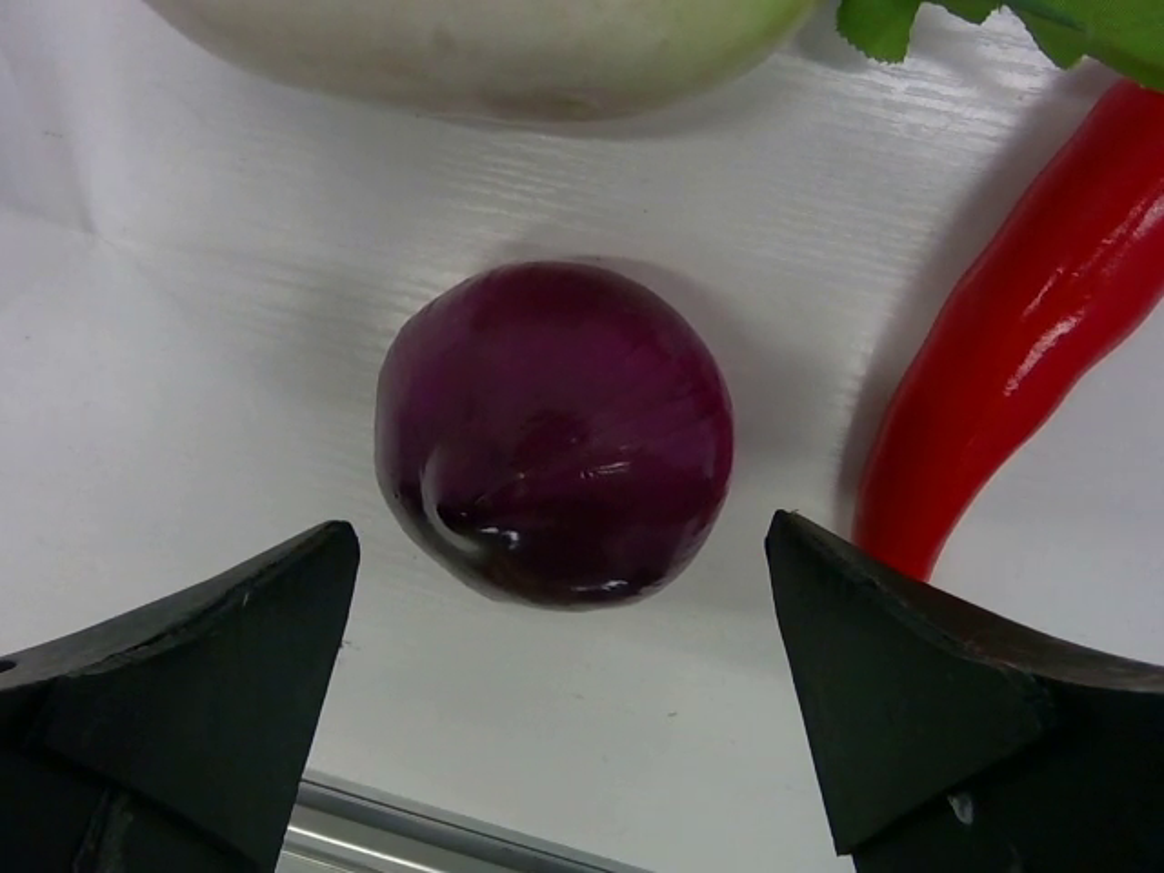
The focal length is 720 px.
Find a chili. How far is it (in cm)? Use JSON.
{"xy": [1008, 390], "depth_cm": 14.3}
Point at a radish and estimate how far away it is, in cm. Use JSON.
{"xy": [490, 46], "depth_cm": 11.1}
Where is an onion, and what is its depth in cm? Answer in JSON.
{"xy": [555, 433], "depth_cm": 12.8}
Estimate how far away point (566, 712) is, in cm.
23.3
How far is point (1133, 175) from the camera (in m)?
0.123
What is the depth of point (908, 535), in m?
0.166
